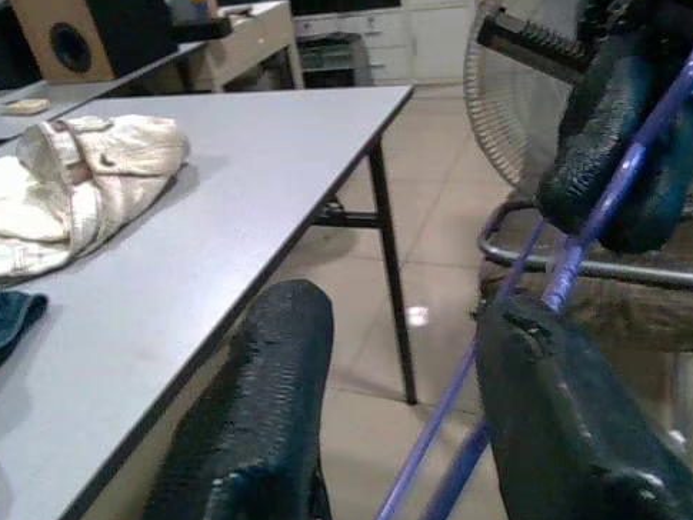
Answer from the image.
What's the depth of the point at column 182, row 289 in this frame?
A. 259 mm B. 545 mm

B

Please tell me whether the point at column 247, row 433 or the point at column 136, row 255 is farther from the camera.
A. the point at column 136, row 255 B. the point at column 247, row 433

A

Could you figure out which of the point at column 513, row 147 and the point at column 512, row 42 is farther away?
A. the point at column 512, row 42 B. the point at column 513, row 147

B

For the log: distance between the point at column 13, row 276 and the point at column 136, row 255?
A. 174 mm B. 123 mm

B

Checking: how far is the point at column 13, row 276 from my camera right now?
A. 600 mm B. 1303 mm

A

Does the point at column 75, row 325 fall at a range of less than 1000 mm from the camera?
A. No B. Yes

B

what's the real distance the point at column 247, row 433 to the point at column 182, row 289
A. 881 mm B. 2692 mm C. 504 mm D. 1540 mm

C

